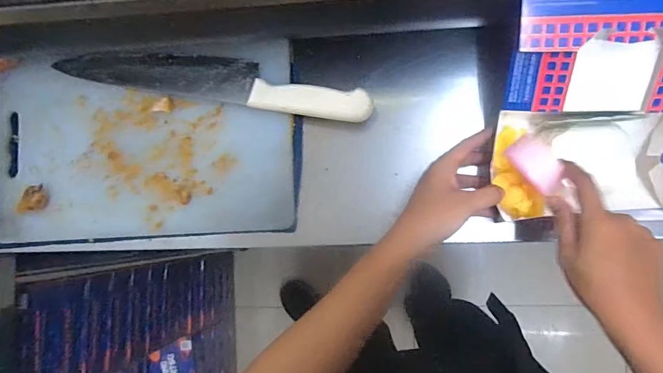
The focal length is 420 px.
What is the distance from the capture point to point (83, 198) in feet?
1.60

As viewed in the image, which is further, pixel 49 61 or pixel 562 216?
pixel 49 61

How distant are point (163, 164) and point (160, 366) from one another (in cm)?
70.9

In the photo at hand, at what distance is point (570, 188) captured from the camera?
13.19 inches

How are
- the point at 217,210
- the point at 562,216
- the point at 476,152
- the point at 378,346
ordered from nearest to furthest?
1. the point at 562,216
2. the point at 476,152
3. the point at 217,210
4. the point at 378,346

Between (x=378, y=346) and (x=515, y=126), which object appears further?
(x=378, y=346)

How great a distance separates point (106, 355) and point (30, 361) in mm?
175

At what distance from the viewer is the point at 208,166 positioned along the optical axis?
18.57 inches

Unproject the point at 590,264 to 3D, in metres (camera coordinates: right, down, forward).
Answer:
(0.198, 0.059, 0.303)

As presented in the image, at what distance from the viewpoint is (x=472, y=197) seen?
14.43 inches

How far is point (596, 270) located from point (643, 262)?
0.03 meters

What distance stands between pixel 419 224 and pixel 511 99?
0.477 ft

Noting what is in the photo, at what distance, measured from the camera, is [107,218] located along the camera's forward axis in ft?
1.60

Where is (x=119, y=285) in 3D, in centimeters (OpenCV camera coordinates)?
(-36.3, 17.3, 76.1)

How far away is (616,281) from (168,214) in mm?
430

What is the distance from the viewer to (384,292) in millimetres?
349

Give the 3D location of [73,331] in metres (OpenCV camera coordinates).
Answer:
(-0.385, 0.221, 0.665)

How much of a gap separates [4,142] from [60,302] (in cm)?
24.8

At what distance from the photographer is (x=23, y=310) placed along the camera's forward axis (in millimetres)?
564

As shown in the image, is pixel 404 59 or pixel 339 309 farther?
pixel 404 59

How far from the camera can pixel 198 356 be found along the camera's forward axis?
1030 millimetres

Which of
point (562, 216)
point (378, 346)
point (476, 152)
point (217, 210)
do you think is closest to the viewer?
point (562, 216)

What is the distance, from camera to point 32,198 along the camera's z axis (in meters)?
0.49
